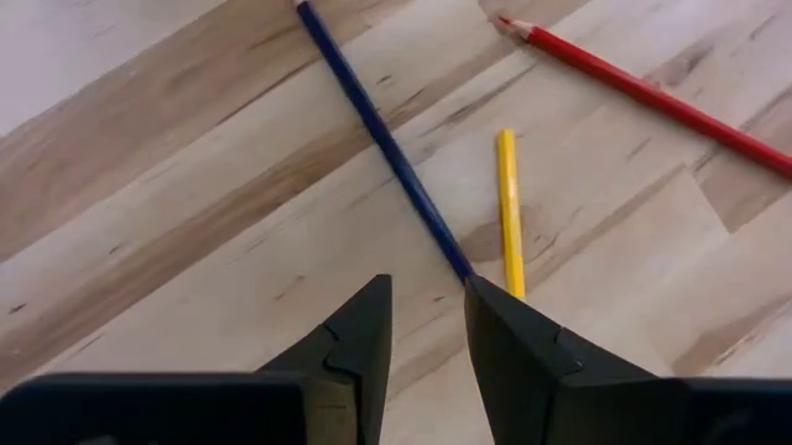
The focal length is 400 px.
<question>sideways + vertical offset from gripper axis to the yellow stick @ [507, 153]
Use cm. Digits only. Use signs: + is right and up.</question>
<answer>+4.0, +2.4</answer>
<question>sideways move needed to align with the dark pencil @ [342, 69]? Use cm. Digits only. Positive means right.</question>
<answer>-3.6</answer>
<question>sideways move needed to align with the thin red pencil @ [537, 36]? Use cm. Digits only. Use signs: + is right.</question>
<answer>+5.5</answer>
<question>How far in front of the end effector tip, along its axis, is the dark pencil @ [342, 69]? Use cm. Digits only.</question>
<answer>9.5</answer>
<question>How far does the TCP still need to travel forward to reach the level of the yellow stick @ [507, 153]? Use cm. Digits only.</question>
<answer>8.7</answer>
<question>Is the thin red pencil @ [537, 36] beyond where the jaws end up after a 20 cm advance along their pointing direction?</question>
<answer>No.</answer>
